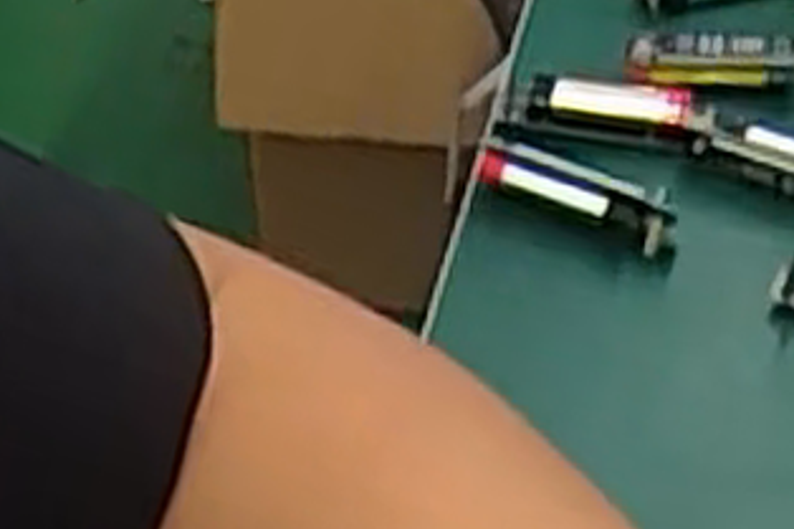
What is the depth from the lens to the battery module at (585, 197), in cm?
61.8
